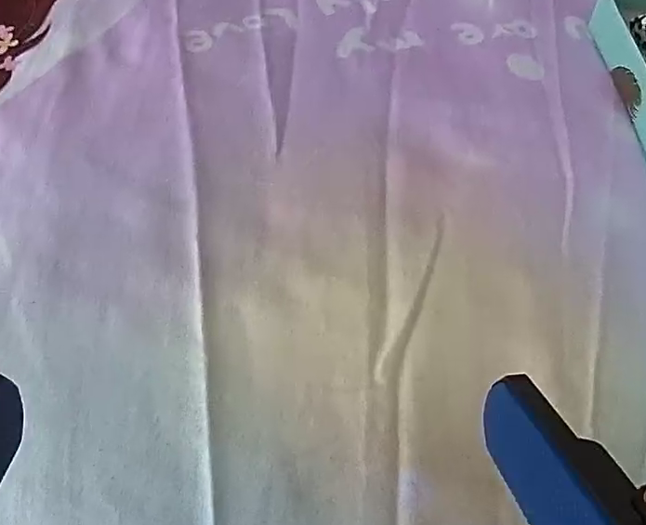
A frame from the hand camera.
Q1. Is it the bedsheet at (216, 156) or the point at (183, 429) that's farther from the camera?
A1. The bedsheet at (216, 156) is further away.

Q2. closer one? the point at (385, 103) / the point at (13, 419)
A2. The point at (13, 419), by the look of it.

Q3. Of the point at (100, 177) and the point at (449, 120), is the latter farther from the camera? (Y/N)
A3. Y

Q4. Need depth of the point at (586, 260) from the camera.
A4. Approximately 20.0 cm.

Q5. Checking: how far is the bedsheet at (216, 156) from the point at (100, 177)?
A5. My estimate is 4.3 cm.

Q6. What's the as-the-crow-flies distance from the point at (183, 429) to the point at (449, 120)?
A6. Close to 15.5 cm.

Q7. Say how far the point at (586, 260) is from the point at (415, 211).
A7. That's roughly 7.0 cm.

